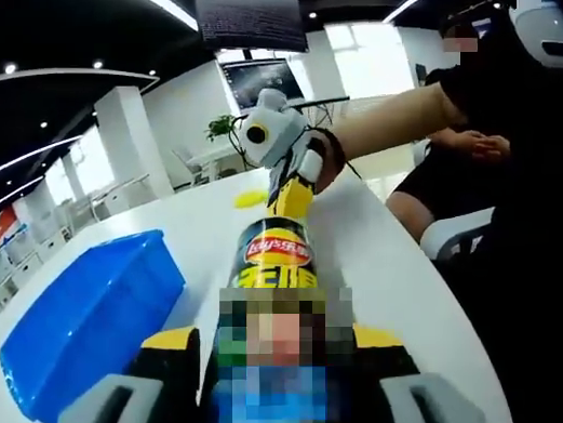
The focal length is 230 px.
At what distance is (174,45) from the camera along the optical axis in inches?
116.35

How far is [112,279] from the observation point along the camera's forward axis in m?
0.14

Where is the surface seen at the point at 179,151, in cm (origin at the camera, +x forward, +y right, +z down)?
(228.5, -112.0, -67.0)

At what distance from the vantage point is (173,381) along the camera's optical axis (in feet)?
0.17

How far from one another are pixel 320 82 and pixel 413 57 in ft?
7.58

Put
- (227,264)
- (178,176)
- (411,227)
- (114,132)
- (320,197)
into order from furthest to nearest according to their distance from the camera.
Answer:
(178,176), (114,132), (411,227), (320,197), (227,264)

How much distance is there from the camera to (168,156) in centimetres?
462.7

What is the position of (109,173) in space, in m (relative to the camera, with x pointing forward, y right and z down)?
(3.736, -3.602, -0.842)

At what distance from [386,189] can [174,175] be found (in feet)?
14.63

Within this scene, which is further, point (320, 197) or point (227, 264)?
point (320, 197)

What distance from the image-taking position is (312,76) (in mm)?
3916

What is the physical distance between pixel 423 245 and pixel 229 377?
0.40 meters

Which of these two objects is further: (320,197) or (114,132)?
(114,132)

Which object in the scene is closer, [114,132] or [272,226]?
[272,226]

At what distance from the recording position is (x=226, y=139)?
8.620 feet

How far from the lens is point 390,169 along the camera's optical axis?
2.58 metres

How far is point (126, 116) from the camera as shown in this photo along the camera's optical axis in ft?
10.53

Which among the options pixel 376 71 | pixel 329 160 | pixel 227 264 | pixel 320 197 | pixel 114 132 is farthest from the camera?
pixel 376 71

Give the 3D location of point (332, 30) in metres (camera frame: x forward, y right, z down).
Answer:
(3.483, 1.082, -3.709)

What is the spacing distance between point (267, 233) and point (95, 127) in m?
5.54

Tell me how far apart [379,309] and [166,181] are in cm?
480.3

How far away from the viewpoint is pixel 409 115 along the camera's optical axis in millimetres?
305

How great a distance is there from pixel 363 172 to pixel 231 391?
2878 mm
